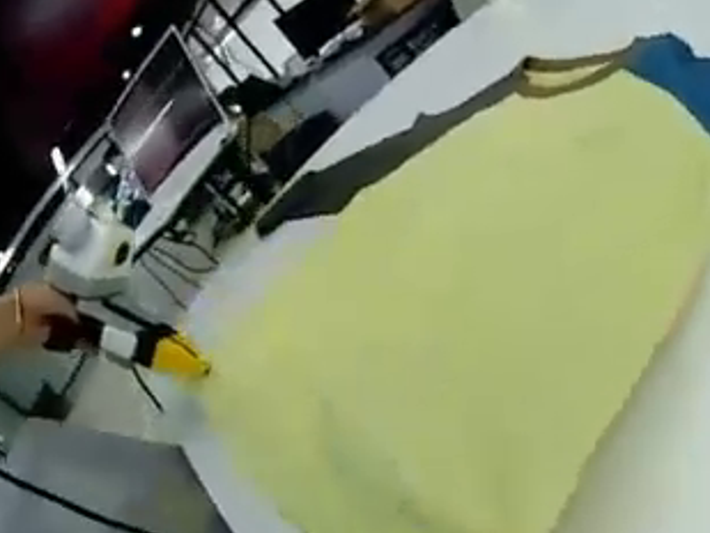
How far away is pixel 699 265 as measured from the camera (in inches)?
6.71

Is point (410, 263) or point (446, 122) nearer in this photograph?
point (410, 263)

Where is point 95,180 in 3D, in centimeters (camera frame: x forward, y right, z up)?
(494.0, -301.7, 106.0)

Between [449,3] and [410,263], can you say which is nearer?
[410,263]

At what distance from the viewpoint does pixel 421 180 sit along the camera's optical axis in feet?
1.318

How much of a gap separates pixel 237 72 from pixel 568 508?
6221 millimetres

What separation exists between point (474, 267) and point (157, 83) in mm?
862

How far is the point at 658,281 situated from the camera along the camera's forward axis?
17.3 centimetres

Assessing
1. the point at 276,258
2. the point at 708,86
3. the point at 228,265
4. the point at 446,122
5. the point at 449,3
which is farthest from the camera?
the point at 449,3

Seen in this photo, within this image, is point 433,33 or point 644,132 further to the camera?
point 433,33

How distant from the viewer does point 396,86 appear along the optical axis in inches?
32.51

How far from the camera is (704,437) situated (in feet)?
0.406

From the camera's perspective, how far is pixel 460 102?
0.534m

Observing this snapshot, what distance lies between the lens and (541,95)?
386mm

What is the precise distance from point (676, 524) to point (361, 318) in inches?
8.52

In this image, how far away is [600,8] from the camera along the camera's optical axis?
51.5cm

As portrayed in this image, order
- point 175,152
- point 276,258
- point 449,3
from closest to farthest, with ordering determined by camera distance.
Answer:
point 276,258 < point 175,152 < point 449,3

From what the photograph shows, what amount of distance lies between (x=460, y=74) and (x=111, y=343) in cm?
53.1

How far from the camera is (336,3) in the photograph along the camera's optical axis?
289.3 centimetres

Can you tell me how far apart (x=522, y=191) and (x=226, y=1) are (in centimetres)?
592.2

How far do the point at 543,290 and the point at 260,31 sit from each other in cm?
576.4

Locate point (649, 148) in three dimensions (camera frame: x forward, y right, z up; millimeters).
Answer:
(235, 161, 74)

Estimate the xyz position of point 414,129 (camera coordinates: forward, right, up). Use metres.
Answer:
(0.553, 0.063, 0.161)
